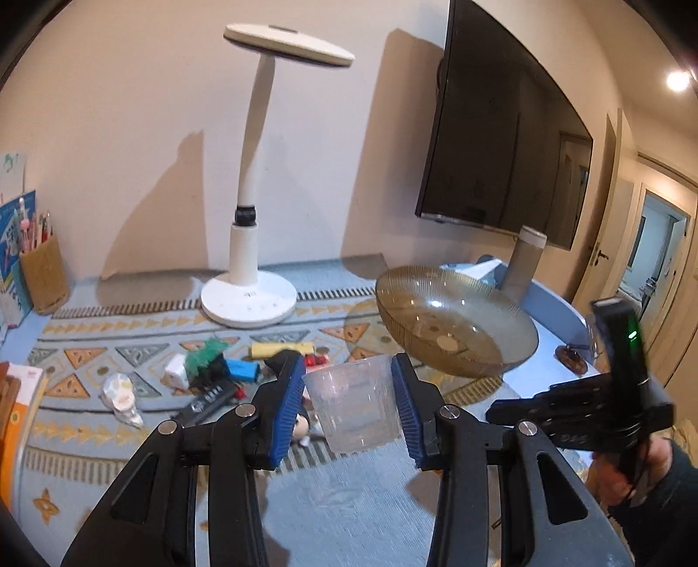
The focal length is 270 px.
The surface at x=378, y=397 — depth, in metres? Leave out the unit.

0.116

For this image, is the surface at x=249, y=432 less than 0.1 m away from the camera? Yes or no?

yes

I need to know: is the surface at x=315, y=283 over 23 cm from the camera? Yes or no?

yes

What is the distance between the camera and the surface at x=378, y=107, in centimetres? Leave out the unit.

43.0

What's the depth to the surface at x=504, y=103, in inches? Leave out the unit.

16.3

